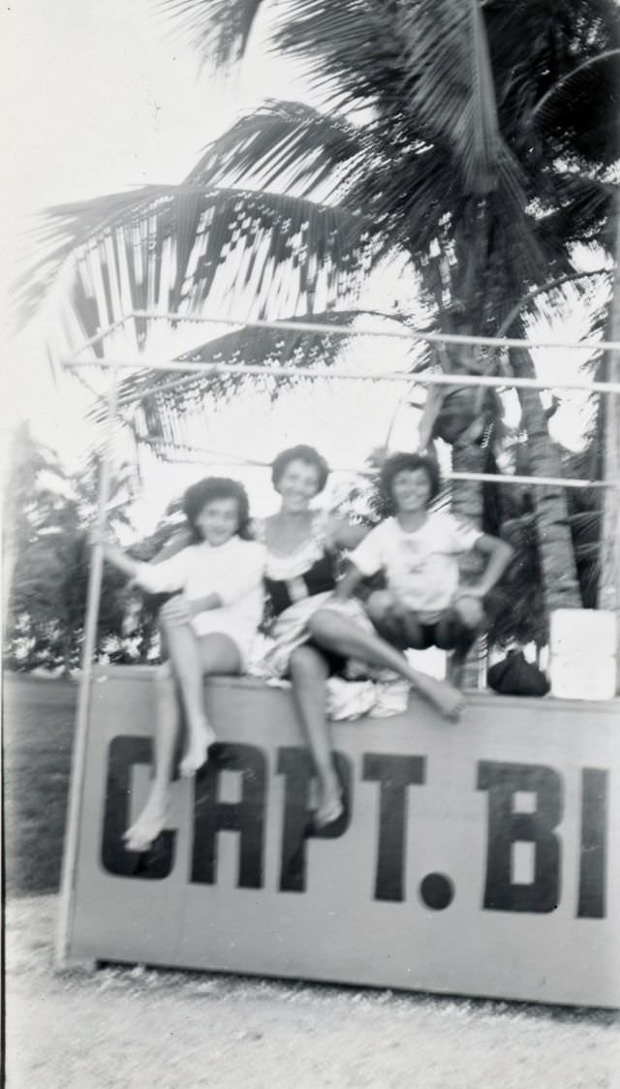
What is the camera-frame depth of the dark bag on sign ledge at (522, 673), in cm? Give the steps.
Edges: (486, 682), (549, 682)
True size across the view: about 18.0 cm
Size in pixels = 549 - 486 = 63 px
Focal length: about 1190 px
Distance = focal length * true size / size in pixels = 1190 * 18.0 / 63 = 340.0 cm
